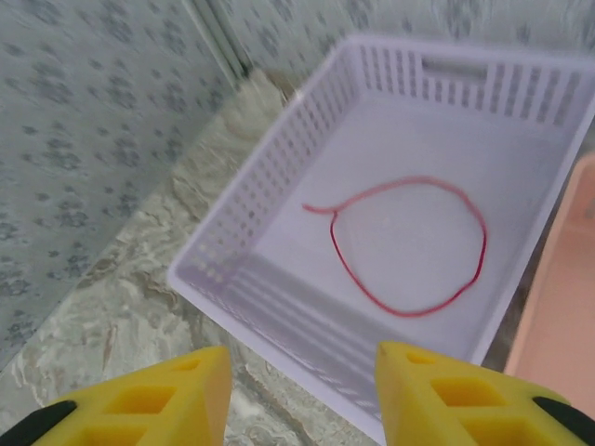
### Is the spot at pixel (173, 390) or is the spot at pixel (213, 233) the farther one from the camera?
spot at pixel (213, 233)

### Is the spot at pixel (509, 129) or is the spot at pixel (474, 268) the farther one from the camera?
spot at pixel (509, 129)

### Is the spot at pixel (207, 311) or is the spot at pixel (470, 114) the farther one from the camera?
spot at pixel (470, 114)

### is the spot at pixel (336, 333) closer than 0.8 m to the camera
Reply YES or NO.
YES

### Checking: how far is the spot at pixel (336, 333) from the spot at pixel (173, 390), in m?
0.279

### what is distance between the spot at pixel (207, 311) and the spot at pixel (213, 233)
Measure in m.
0.086

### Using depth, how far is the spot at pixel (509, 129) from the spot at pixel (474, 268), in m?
0.163

